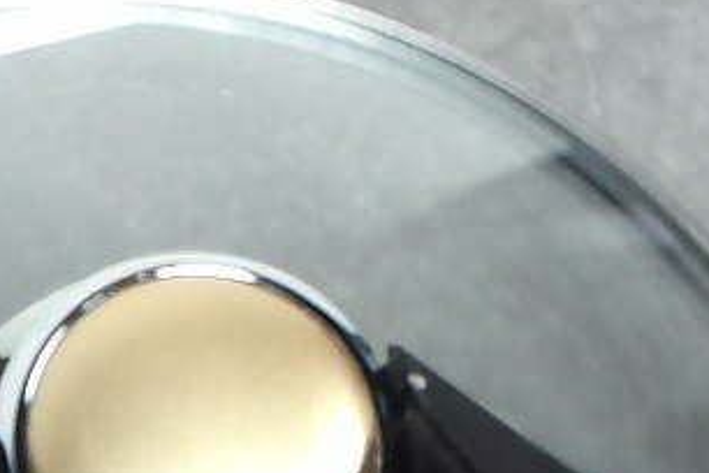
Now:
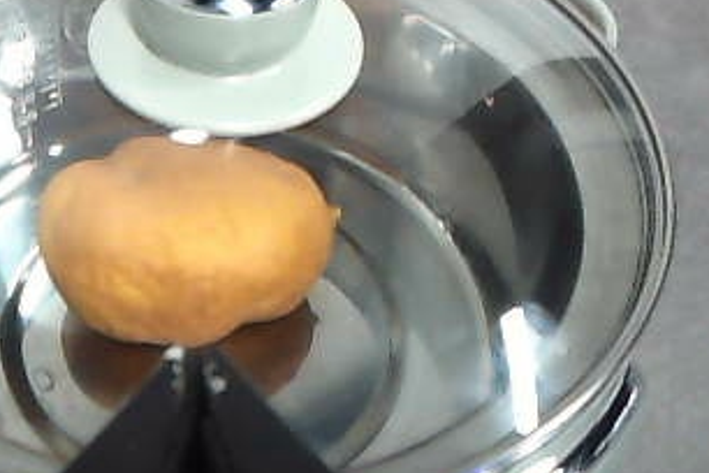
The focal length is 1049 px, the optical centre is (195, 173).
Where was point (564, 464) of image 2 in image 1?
out of view
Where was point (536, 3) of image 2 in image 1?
out of view
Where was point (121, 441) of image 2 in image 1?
on the gripper
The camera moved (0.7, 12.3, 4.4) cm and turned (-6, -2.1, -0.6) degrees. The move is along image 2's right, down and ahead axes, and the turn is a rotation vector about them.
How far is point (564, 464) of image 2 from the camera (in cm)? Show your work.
Same point in image 1: out of view, so can't triangulate
Depth ≈ 23.8 cm
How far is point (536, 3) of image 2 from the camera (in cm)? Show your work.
Same point in image 1: out of view, so can't triangulate
Depth ≈ 33.1 cm
